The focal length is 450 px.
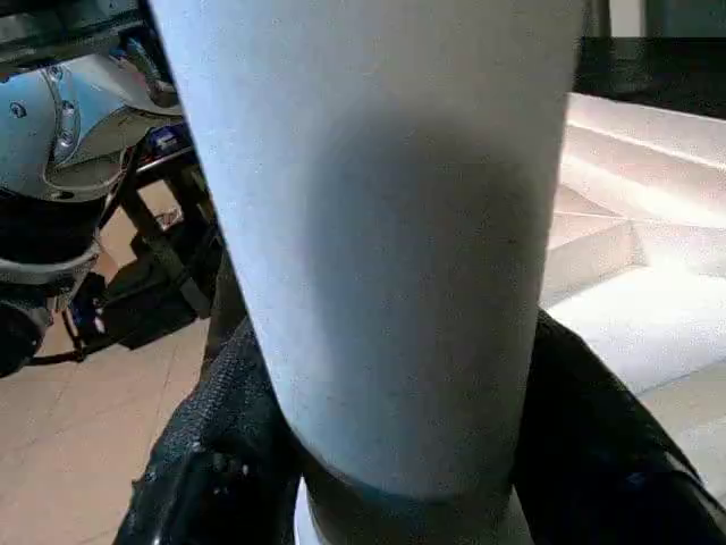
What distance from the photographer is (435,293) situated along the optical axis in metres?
0.054

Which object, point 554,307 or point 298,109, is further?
point 554,307

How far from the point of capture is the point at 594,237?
12.44 inches

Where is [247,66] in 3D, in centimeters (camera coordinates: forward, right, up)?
(4.4, -1.1, 2.0)

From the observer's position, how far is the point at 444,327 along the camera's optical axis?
0.057 metres

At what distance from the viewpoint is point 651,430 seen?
2.68 inches

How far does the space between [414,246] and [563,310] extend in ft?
0.907

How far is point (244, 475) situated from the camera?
6.4 centimetres

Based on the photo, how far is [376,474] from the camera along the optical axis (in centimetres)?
7.0

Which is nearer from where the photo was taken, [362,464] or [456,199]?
[456,199]

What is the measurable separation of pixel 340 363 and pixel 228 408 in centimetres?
2.3

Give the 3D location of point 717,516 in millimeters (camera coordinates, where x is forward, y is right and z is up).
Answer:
(56, 45, -31)

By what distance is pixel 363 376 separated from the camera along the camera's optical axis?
2.39 inches

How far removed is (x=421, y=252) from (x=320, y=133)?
0.67 inches

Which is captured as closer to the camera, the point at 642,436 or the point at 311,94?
the point at 311,94

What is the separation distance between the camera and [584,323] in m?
0.279

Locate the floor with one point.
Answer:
[103,455]

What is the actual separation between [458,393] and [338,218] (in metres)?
0.031
